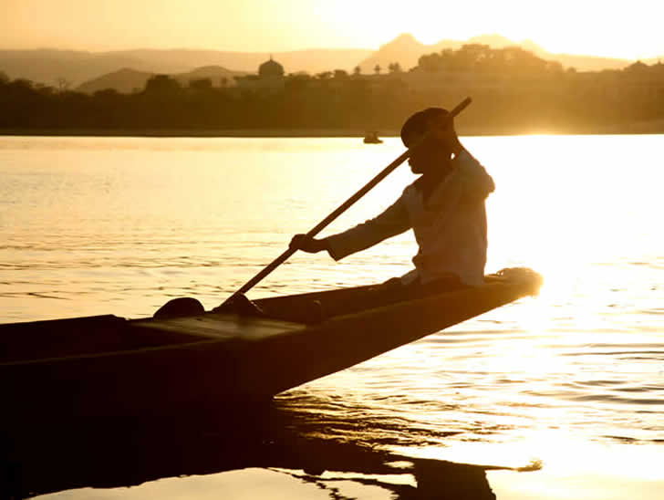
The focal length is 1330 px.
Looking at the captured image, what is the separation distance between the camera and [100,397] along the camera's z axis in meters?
7.01

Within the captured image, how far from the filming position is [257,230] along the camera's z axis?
23.7m

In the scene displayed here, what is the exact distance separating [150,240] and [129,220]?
17.5 feet

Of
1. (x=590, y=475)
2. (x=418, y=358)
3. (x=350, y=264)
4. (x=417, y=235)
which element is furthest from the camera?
(x=350, y=264)

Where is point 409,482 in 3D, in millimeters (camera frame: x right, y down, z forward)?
(399, 1201, 6859)

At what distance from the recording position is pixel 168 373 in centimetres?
721

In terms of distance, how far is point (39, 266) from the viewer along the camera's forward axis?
16.8 m

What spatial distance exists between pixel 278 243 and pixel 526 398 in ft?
40.8

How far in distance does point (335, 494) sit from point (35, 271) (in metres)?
10.2

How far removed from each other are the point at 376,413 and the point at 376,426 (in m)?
0.35

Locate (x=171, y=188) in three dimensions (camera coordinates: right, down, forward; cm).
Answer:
(-492, -188, 4056)

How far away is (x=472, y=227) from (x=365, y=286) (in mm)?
1311

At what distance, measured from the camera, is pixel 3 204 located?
30.6 meters

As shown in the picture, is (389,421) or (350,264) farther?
(350,264)

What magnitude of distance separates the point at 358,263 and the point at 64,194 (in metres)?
20.0

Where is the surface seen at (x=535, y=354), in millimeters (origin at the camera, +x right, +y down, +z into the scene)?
(1576, 807, 10250)

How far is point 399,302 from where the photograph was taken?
27.1ft

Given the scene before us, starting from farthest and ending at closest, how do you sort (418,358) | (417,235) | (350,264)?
(350,264), (418,358), (417,235)

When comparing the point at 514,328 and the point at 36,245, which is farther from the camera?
the point at 36,245

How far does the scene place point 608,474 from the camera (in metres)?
6.86

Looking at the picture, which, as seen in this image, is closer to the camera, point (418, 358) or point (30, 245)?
point (418, 358)

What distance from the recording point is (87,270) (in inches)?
643

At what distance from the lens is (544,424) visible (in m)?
7.93
